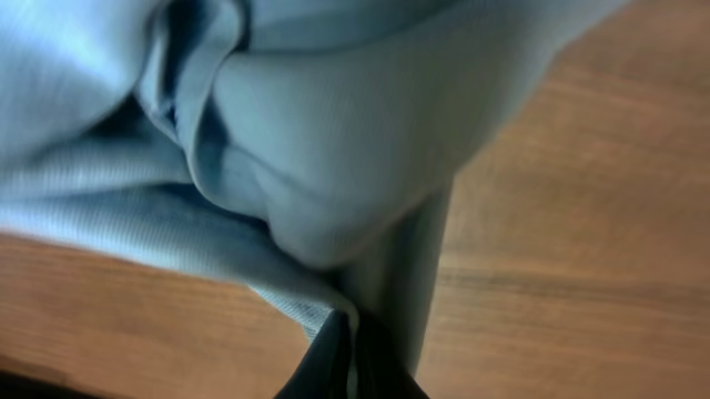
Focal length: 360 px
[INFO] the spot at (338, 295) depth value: 13 cm.
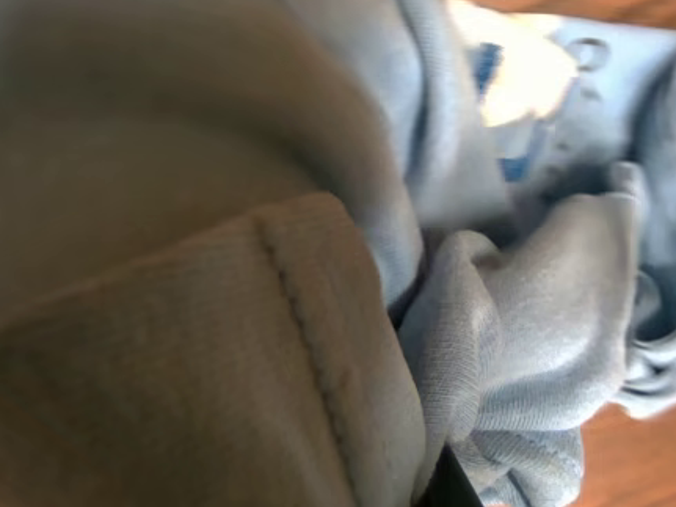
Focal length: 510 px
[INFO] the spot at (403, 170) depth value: 18 cm.
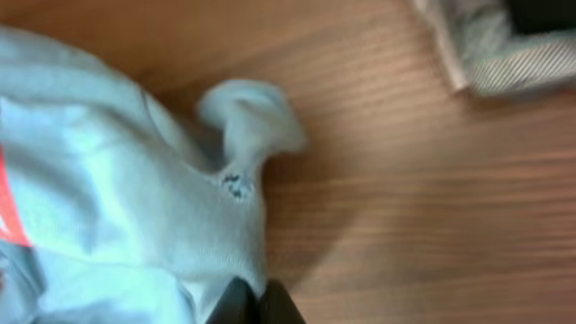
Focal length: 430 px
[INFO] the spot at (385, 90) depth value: 33 cm.
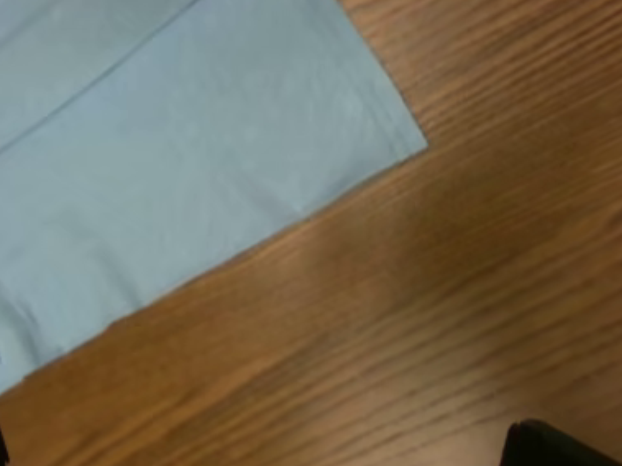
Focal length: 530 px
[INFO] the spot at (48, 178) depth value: 29 cm.
